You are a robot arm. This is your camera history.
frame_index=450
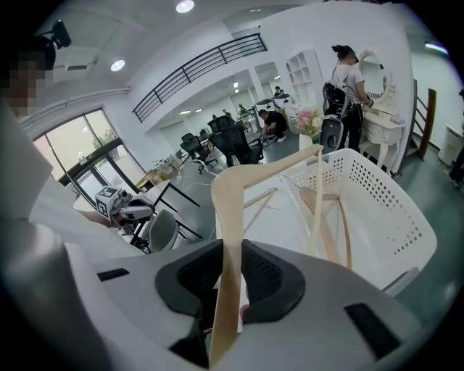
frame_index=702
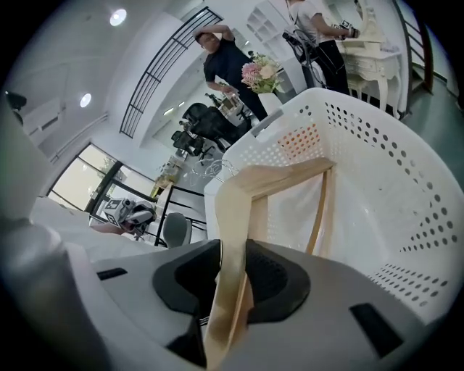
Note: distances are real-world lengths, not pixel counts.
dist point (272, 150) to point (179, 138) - 2.77 m
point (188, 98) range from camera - 4.18 m
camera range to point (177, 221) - 1.03 m
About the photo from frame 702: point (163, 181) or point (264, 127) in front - point (264, 127)
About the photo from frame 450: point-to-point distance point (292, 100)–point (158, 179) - 5.58 m
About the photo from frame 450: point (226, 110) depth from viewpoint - 4.79 m
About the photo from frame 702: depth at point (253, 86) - 0.30 m
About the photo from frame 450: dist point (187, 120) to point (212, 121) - 5.19 m
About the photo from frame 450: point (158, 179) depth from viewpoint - 3.93 m
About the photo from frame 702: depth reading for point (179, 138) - 2.39 m
